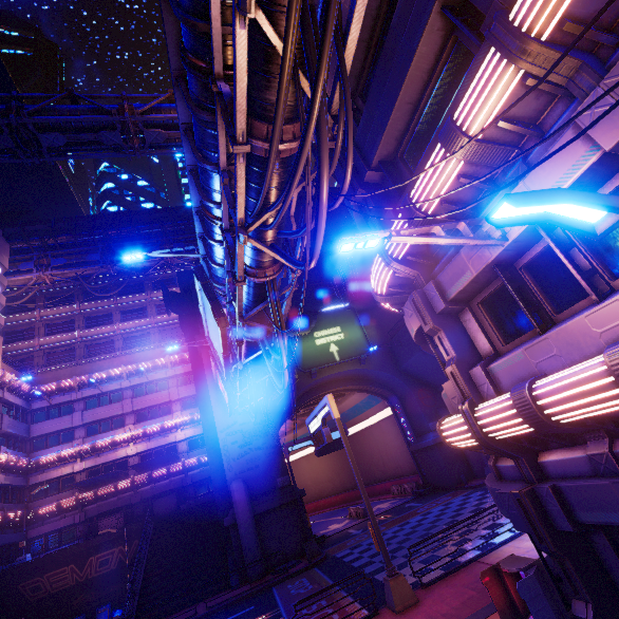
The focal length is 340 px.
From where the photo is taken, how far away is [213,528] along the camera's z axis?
92.9 ft

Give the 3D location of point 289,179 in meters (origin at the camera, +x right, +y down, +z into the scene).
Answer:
(-0.36, -2.47, 6.37)

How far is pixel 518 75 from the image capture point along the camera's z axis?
5048mm

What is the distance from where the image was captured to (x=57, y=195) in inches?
2911

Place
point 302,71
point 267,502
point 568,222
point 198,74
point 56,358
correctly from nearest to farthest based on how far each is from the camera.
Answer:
point 568,222, point 302,71, point 198,74, point 267,502, point 56,358

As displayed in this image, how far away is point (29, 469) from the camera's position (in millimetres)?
34779

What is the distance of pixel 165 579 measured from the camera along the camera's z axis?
961 inches

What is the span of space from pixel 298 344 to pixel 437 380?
1337cm

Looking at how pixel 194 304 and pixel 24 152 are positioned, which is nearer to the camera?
pixel 24 152

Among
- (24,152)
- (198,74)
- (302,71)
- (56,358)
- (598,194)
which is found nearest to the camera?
(598,194)

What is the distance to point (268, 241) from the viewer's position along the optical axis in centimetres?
1002

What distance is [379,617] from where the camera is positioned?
36.1ft

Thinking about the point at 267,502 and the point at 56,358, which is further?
the point at 56,358

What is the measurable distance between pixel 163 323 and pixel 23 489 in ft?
80.9

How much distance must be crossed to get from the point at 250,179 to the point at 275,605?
19.4 metres

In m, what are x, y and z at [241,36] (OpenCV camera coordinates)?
(-1.06, -4.26, 5.24)

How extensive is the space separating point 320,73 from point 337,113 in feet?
9.95

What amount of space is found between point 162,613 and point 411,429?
77.3 feet

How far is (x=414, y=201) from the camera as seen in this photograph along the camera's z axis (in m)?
7.56

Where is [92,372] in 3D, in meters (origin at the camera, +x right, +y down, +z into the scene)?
(-26.11, 7.53, 41.07)

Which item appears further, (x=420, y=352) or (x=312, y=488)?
(x=312, y=488)

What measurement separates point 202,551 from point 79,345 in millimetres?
36118

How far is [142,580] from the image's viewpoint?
2413 centimetres
